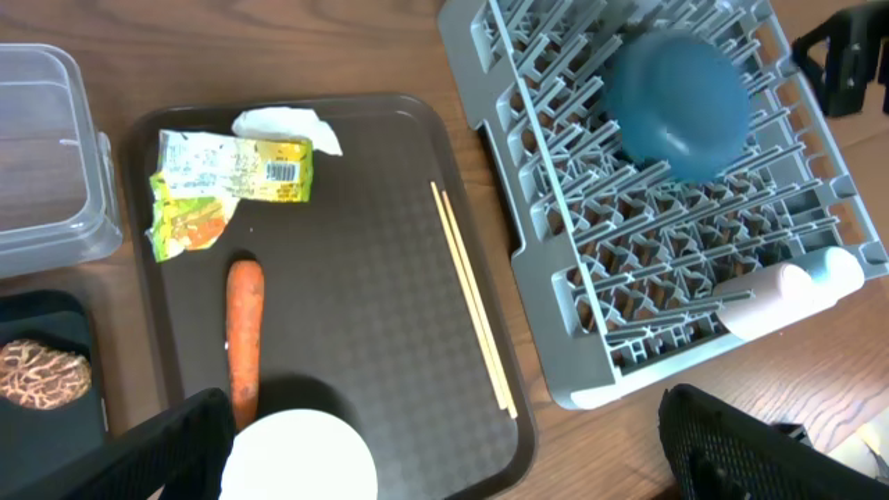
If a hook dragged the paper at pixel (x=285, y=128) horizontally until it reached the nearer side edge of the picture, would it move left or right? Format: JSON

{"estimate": "left"}

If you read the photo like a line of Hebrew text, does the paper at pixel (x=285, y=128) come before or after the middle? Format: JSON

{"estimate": "after"}

